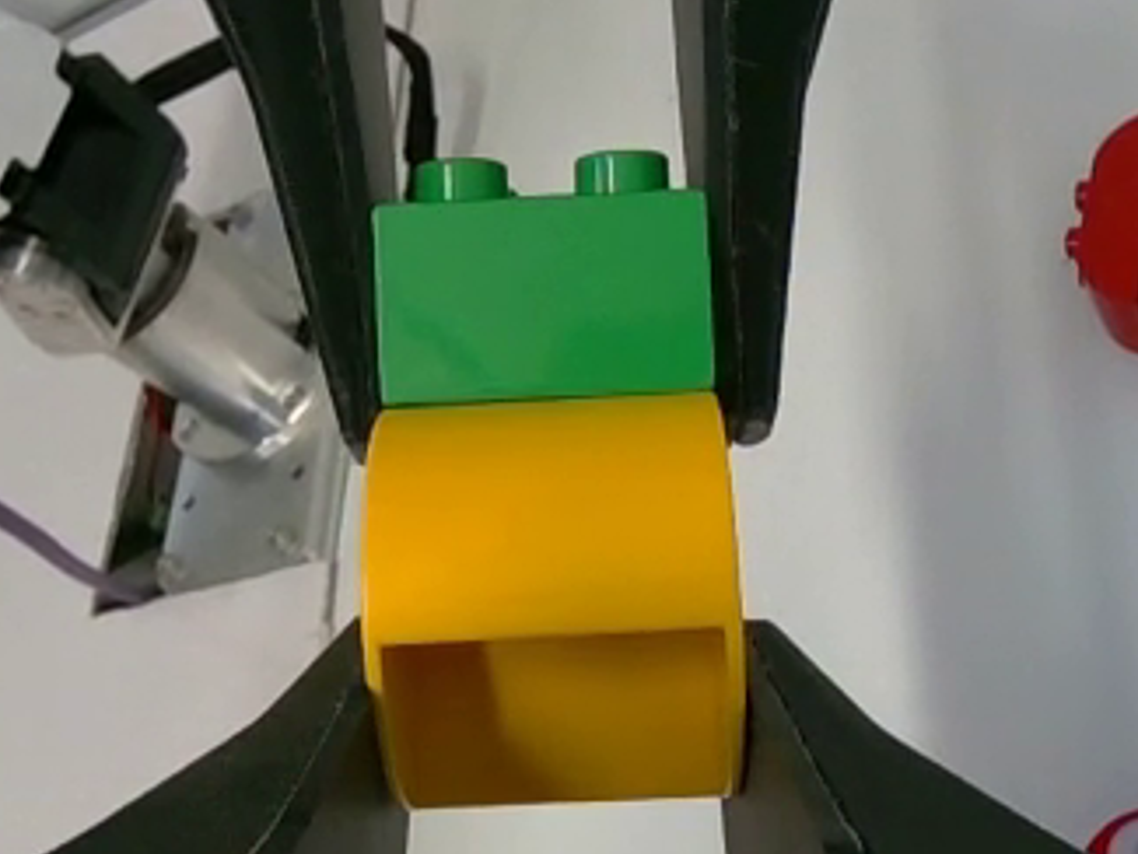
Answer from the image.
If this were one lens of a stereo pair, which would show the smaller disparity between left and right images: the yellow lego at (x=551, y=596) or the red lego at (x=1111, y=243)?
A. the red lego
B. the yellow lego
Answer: A
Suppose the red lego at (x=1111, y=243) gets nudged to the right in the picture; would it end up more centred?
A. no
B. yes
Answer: A
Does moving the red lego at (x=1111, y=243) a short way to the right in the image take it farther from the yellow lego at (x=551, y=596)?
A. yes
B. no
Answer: A
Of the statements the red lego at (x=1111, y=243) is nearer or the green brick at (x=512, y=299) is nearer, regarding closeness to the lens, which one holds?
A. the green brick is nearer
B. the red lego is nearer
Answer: A
